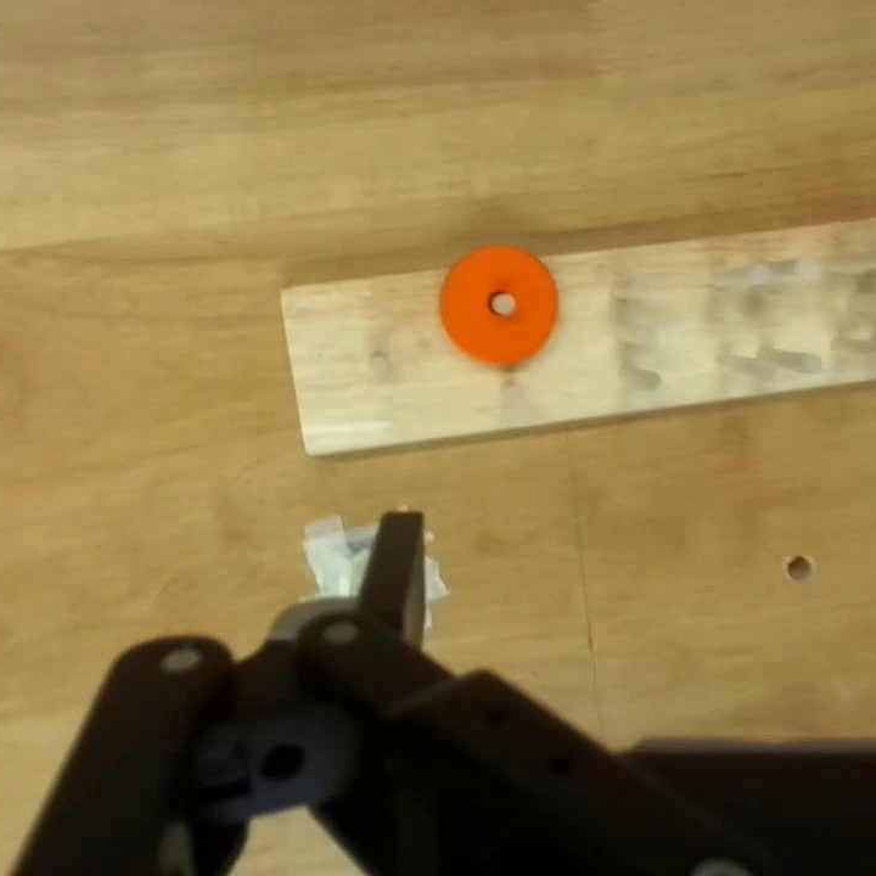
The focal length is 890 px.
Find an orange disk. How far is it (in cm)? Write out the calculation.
Pixel: (498, 287)
Edges: (498, 246), (498, 364)
Size in pixels = 364 − 246 = 118 px
Actual size ≈ 3.6 cm
Depth = focal length × actual size / size in pixels = 890 × 3.6 / 118 = 27.2 cm
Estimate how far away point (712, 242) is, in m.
0.297
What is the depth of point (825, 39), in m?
0.295
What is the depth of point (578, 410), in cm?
29.5
